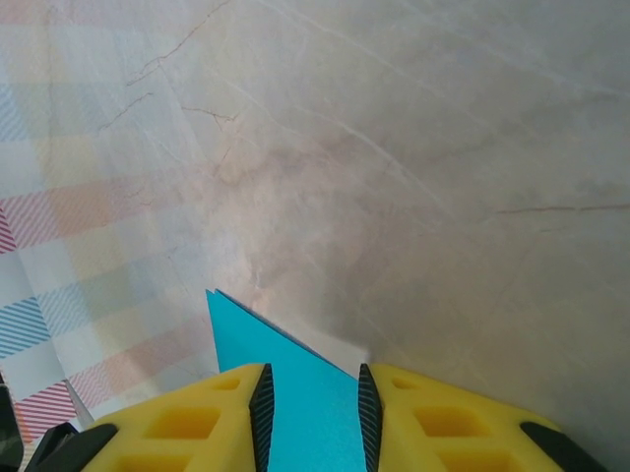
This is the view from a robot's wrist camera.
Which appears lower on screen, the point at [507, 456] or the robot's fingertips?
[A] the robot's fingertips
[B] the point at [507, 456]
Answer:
B
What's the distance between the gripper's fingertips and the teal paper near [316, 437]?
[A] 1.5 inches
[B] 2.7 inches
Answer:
A
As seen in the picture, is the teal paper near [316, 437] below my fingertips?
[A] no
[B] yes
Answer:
B
